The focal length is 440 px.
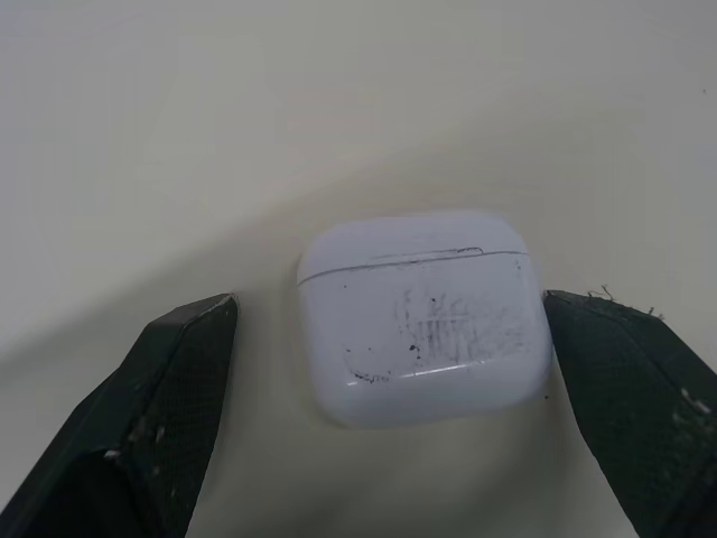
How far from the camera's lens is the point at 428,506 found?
92 millimetres

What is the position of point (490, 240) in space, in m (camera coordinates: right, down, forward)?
(0.027, -0.006, 0.090)

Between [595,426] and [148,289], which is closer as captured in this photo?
[595,426]

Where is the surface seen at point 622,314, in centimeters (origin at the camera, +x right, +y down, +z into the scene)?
(4.7, 0.8, 7.7)

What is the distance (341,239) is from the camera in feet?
0.301

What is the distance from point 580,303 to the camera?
0.087 meters

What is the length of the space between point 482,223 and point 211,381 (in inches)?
2.48

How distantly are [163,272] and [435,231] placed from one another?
0.066m

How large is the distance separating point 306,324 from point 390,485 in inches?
1.54

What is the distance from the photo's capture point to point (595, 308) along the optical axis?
8.1 centimetres

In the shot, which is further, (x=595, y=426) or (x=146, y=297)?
(x=146, y=297)

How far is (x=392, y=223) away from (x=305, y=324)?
1.11 inches

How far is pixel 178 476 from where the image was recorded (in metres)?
0.067

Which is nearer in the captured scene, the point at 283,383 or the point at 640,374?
the point at 640,374

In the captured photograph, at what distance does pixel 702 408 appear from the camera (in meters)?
0.058

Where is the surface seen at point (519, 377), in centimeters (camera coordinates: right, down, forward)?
(3.0, 2.0, 8.3)

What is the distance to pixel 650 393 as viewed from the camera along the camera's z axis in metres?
0.066

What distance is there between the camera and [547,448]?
9.5cm

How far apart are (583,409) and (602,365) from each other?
0.011m

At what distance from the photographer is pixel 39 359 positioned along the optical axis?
100mm

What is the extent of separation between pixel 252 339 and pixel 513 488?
6.6 centimetres
